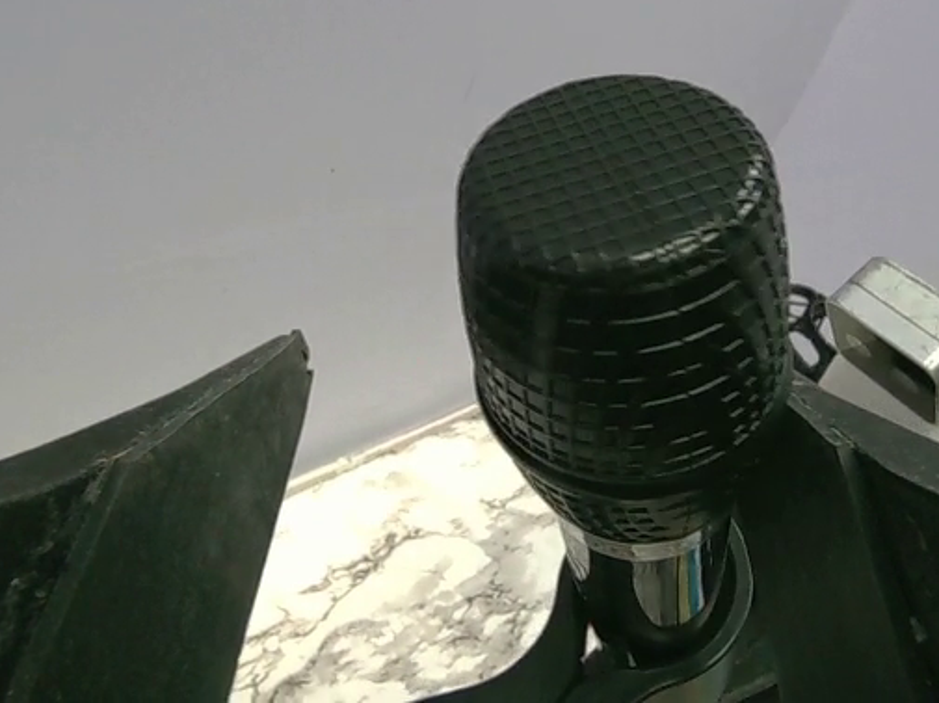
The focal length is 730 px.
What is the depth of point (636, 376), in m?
0.084
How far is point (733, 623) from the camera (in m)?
0.161
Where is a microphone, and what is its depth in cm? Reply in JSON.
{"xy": [623, 246], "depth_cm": 7.9}
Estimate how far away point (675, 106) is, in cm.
9.7
